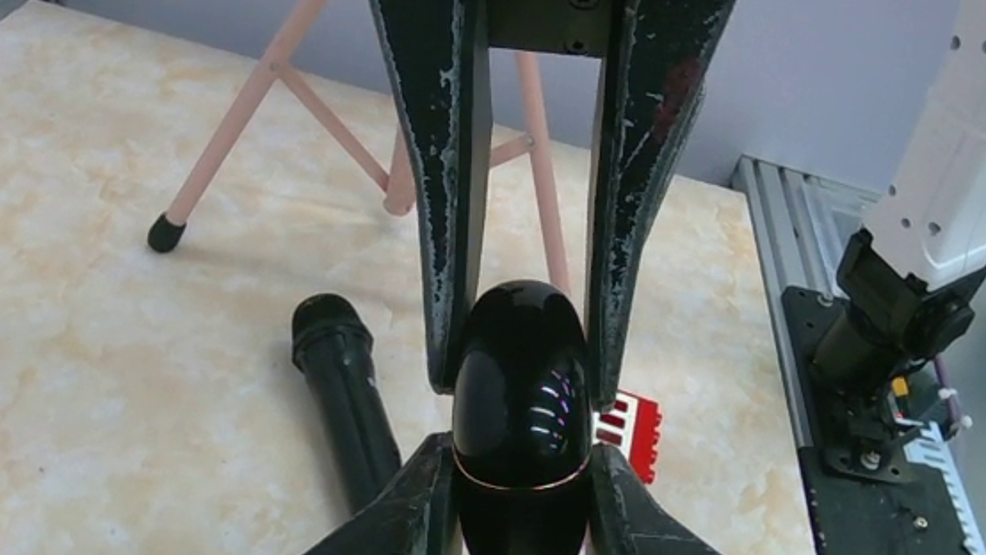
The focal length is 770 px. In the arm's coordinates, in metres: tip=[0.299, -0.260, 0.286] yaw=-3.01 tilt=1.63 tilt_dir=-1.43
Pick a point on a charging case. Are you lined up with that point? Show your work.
Charging case: pixel (520, 431)
Where the gripper would land if lowered straight down: (521, 462)
Gap right in the image ≈ -0.006 m
Gap up in the image ≈ -0.016 m, ignoring height (the point only appears above the landing spot because of the viewpoint)
Image right, in the arm's axes = (cos(yaw), sin(yaw)) = (cos(-3.01), sin(-3.01)) = (-0.991, -0.131)
Image up, in the arm's axes = (-sin(yaw), cos(yaw)) = (0.131, -0.991)
Move = gap right · image right + gap up · image up = -0.006 · (-0.991, -0.131) + (-0.016) · (0.131, -0.991) = (0.004, 0.017) m
Target = tip + move = (0.299, -0.260) + (0.004, 0.017) = (0.303, -0.243) m
Distance to move = √(0.004² + 0.017²) = 0.017 m
Lined up (within 0.02 m)? 0.017 < 0.02, so yes
